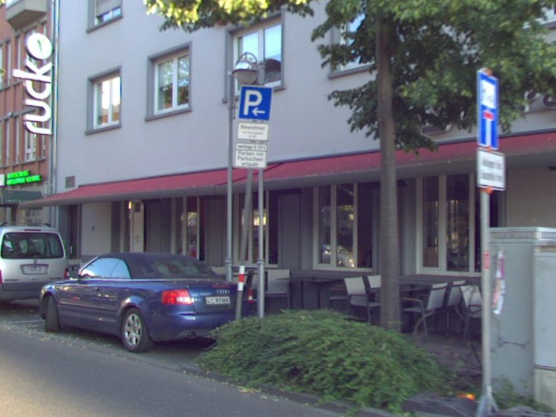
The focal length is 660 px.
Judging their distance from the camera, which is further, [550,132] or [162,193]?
[162,193]

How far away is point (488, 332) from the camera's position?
9970mm

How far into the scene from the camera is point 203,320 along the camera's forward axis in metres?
8.85

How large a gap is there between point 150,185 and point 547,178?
950 cm

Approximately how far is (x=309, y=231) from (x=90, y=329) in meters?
4.96

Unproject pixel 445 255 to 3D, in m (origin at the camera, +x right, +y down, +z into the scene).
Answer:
(2.87, 0.79, 11.15)

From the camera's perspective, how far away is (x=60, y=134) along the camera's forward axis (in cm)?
2157

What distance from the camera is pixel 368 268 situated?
1255cm

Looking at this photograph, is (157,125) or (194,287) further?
(157,125)

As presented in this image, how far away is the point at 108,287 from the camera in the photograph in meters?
9.82

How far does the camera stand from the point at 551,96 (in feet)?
31.2

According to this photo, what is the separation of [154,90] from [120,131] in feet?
5.65

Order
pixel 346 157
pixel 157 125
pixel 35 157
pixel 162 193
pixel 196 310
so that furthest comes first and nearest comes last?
pixel 35 157 → pixel 157 125 → pixel 162 193 → pixel 346 157 → pixel 196 310

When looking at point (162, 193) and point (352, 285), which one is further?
point (162, 193)

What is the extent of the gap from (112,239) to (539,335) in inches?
508

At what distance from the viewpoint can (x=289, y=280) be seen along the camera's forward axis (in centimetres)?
1331

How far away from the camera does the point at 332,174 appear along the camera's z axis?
1021cm

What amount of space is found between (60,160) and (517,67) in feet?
58.0

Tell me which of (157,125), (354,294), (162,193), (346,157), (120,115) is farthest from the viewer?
(120,115)

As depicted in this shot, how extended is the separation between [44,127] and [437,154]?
1647 centimetres

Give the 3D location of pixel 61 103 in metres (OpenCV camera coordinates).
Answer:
(-6.94, -3.28, 21.70)

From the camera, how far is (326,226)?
1381cm

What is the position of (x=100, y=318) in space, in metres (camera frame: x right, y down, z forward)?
(-2.59, 1.57, 9.80)
